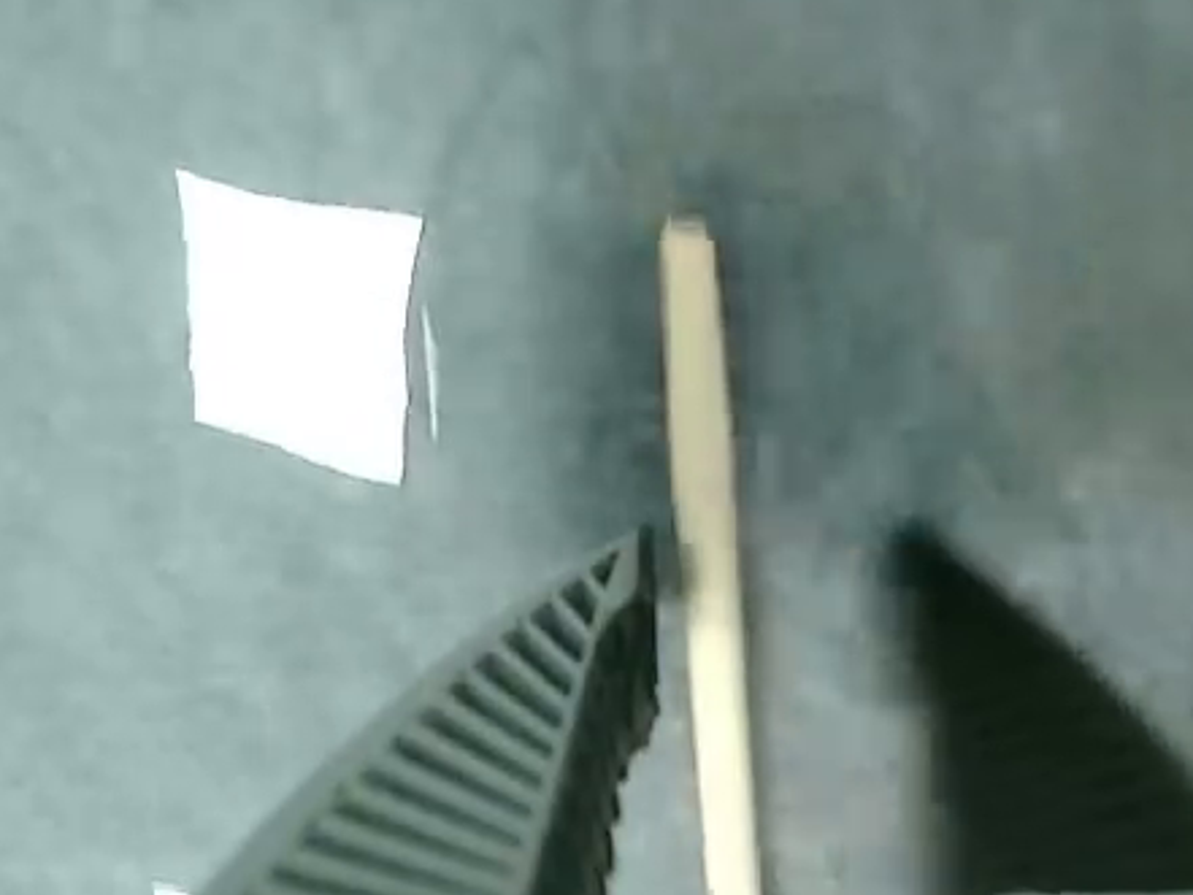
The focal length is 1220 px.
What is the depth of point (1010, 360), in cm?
10.7
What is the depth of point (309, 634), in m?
0.118
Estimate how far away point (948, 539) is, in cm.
11.5
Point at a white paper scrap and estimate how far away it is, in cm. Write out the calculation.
Location: (301, 320)
Edges: (188, 334), (429, 319)
Size in the image = √((429 - 188)² + (334 - 319)²) = 241 px
Real size ≈ 2.0 cm
Depth = focal length · real size / size in the image = 1220 · 2.0 / 241 = 10.1 cm
